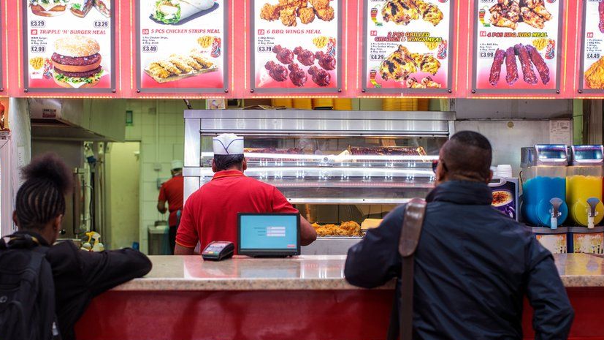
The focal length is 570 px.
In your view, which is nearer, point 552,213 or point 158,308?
point 158,308

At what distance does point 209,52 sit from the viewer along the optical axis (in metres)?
3.54

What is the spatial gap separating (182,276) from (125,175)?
317 inches

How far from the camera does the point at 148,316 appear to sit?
2.17m

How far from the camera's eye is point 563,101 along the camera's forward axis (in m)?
4.56

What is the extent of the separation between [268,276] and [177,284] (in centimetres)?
34

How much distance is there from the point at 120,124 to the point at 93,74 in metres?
4.71

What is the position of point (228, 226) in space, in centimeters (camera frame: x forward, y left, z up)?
(312, 40, -31)

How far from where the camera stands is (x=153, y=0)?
11.5 feet

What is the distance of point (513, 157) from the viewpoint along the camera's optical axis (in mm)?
4556

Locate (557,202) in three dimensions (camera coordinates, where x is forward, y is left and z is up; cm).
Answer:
(403, -176, -23)

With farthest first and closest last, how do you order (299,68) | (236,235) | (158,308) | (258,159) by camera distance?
(258,159)
(299,68)
(236,235)
(158,308)

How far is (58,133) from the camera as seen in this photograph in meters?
5.93

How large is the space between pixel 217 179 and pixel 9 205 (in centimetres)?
145

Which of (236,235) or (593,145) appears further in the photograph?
(593,145)

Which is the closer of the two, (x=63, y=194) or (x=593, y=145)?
(x=63, y=194)

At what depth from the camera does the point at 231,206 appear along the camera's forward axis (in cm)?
310

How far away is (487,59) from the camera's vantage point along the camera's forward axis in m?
3.70

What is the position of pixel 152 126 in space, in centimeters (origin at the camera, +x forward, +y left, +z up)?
(889, 234, 67)

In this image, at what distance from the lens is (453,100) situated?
454 cm

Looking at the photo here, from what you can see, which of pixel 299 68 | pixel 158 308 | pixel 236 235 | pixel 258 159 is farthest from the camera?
pixel 258 159

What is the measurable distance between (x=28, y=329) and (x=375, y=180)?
3127mm

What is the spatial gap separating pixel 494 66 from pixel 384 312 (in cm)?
211
